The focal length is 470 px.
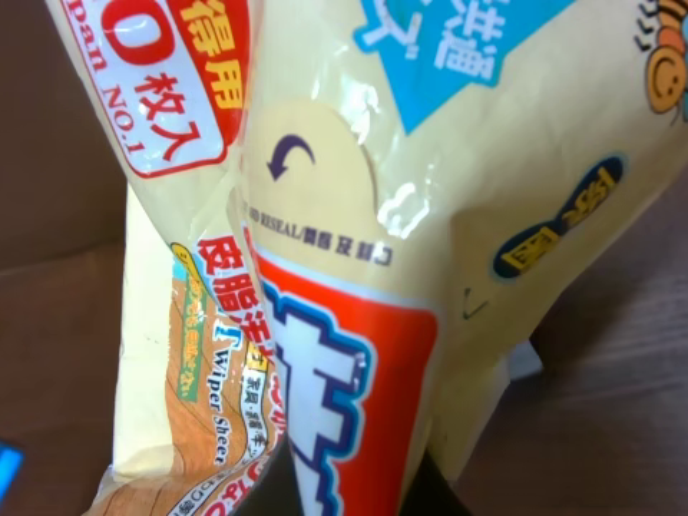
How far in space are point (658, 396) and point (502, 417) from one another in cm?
6.9

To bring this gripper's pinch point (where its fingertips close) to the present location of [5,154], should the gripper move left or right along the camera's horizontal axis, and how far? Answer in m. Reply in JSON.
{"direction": "left", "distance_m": 0.234}

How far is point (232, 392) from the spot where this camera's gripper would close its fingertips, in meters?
0.041

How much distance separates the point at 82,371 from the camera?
407 millimetres

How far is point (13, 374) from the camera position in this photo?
0.462 metres

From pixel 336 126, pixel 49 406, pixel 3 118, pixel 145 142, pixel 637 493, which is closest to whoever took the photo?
pixel 336 126

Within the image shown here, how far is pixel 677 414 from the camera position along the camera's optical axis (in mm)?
196

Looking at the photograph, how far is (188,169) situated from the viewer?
10.2cm

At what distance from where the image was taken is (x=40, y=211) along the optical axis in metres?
0.396

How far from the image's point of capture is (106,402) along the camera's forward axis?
1.249 ft

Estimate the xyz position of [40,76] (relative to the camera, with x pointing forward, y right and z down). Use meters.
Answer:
(0.253, -0.165, -0.099)

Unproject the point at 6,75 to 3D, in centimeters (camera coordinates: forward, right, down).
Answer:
(25.2, -18.3, -9.9)

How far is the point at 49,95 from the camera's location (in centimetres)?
26.7

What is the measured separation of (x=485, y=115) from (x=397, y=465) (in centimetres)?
4.7

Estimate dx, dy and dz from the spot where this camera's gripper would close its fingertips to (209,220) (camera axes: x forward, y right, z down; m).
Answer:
(0.010, -0.031, -0.043)

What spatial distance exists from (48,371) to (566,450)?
0.438 m

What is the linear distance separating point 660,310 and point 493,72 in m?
0.210

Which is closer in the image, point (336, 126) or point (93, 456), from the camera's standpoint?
point (336, 126)

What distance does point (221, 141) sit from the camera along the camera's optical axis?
0.100 meters

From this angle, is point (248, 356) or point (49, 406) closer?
point (248, 356)

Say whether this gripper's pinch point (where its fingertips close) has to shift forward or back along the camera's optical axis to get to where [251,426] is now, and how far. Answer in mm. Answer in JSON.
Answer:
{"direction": "forward", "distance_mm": 31}

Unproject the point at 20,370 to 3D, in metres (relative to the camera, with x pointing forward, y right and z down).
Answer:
(0.457, -0.317, 0.110)

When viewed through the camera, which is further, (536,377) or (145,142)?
(536,377)

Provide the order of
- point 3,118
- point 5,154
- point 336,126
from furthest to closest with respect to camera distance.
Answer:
point 5,154 > point 3,118 > point 336,126

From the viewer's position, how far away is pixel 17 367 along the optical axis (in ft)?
1.514

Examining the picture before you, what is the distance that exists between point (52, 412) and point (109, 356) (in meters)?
0.083

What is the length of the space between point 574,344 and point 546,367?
0.017 metres
